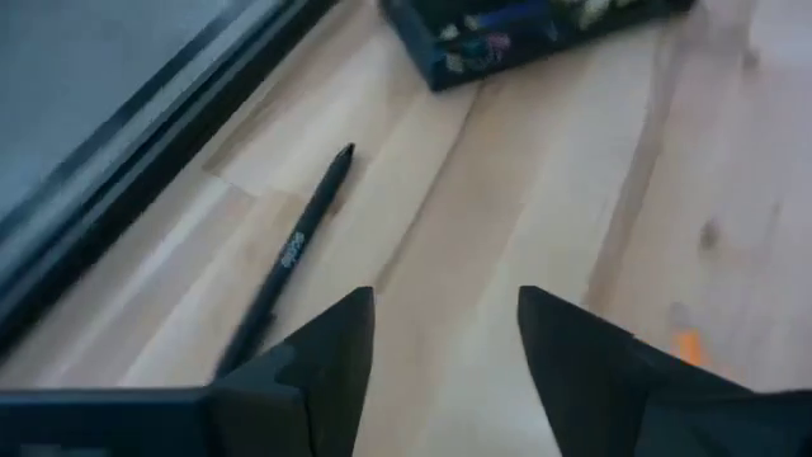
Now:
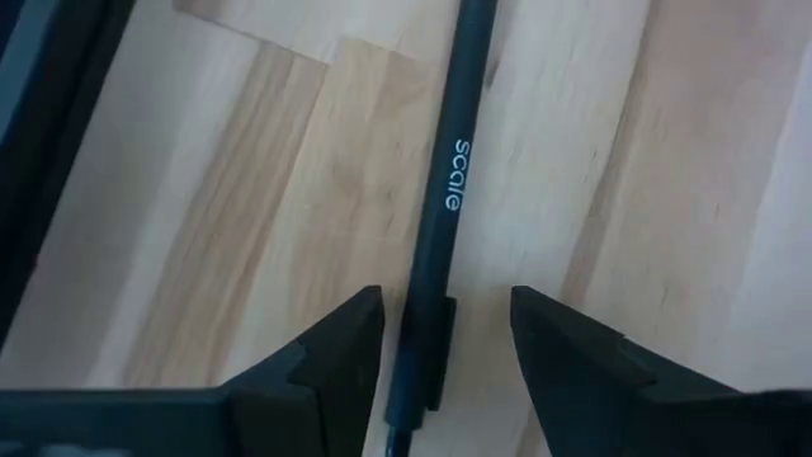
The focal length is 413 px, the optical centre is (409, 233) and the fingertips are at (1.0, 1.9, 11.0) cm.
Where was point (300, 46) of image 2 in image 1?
[248, 189]
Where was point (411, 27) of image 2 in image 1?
[304, 183]
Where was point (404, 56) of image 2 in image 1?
[296, 195]
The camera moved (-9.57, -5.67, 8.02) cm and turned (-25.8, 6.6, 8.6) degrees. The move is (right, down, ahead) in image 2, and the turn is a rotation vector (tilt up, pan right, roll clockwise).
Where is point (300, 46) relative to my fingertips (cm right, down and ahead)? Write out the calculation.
Match in image 1: (248, 189)
Lens distortion: small
Without the rotation = (248, 189) rotated by (25.8, -6.6, -8.6) degrees = (136, 4)
Disparity in x = 136 − 300 = -164 px
Pixels from centre = 136 − 409 = -273 px
Depth = (focal length × move right − pixels from centre × move ahead) / disparity = (413 × (-9.57) − (-273) × 8.02) / (-164) = (-3952.41 − (-2189.46)) / (-164) = -1762.95 / (-164) = 10.7 cm
Right of the camera = (x − centre x) × depth / focal length = (300 − 409) × 10.7 / 413 = -2.8 cm
Down from the camera = (y − centre y) × depth / focal length = (46 − 233) × 10.7 / 413 = -4.8 cm
Offset = (right, down, depth) − fingertips = (-2.8, -4.8, 10.7) − (1.0, 1.9, 11.0) = (-3.8, -6.7, -0.3) cm
Between the fingers? no
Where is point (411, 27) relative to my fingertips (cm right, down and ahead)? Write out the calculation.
Match in image 1: (304, 183)
Lens distortion: small
Without the rotation = (304, 183) rotated by (25.8, -6.6, -8.6) degrees = (204, -13)
Disparity in x = 204 − 411 = -207 px
Pixels from centre = 204 − 409 = -205 px
Depth = (focal length × move right − pixels from centre × move ahead) / disparity = (413 × (-9.57) − (-205) × 8.02) / (-207) = (-3952.41 − (-1644.1)) / (-207) = -2308.31 / (-207) = 11.2 cm
Right of the camera = (x − centre x) × depth / focal length = (411 − 409) × 11.2 / 413 = 0.1 cm
Down from the camera = (y − centre y) × depth / focal length = (27 − 233) × 11.2 / 413 = -5.6 cm
Offset = (right, down, depth) − fingertips = (0.1, -5.6, 11.2) − (1.0, 1.9, 11.0) = (-0.9, -7.5, 0.2) cm
Between the fingers? no
